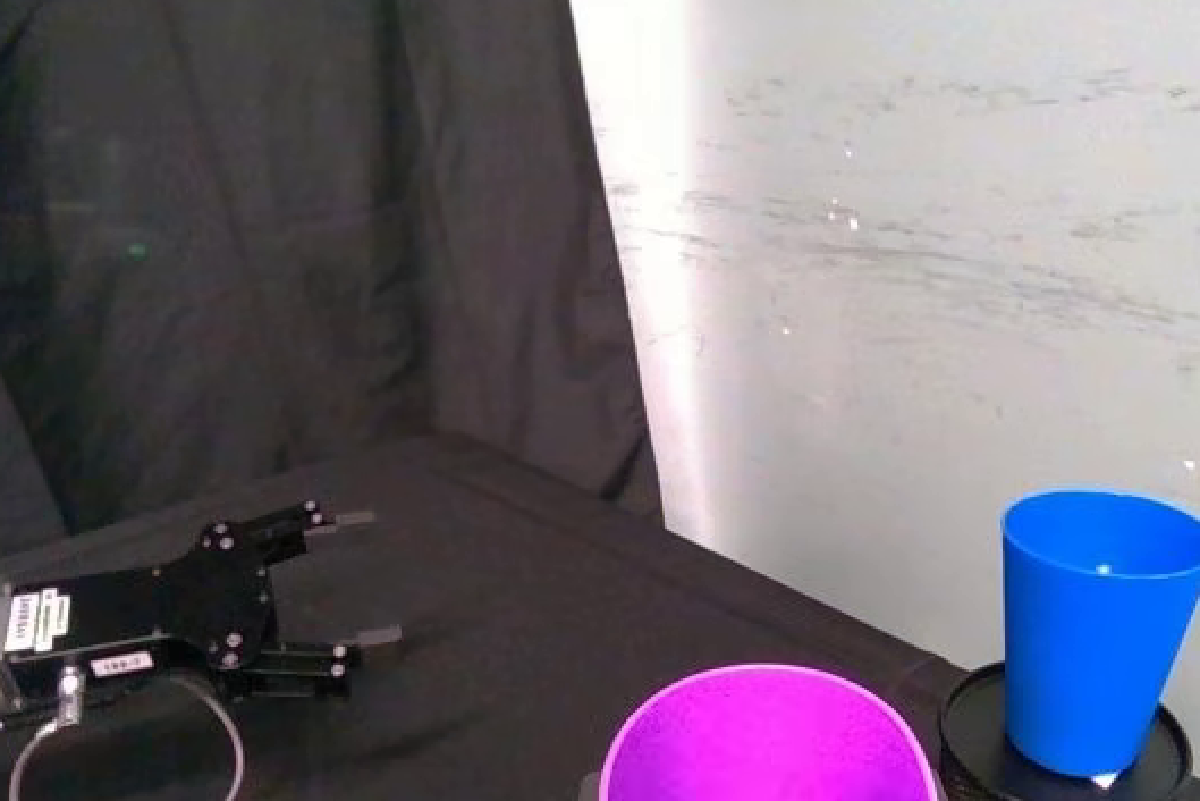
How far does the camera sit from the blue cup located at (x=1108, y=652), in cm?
26.7 cm
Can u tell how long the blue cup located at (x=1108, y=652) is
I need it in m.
0.093 m
